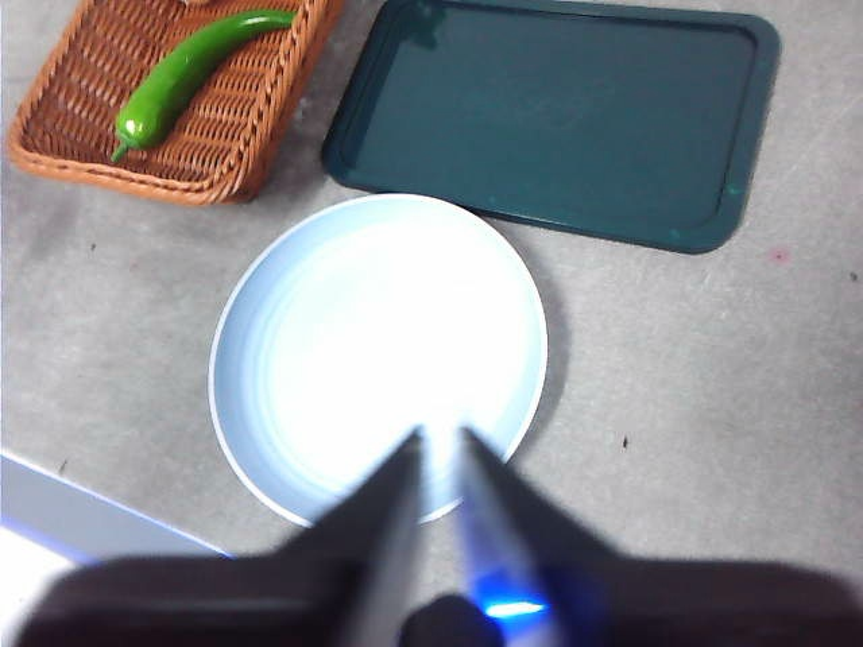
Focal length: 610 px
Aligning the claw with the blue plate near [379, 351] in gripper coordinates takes 1.5 inches to the left and 3.1 inches down.
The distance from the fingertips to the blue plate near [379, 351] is 9.8 inches.
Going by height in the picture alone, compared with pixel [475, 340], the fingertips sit lower.
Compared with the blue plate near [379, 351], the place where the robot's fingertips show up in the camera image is lower.
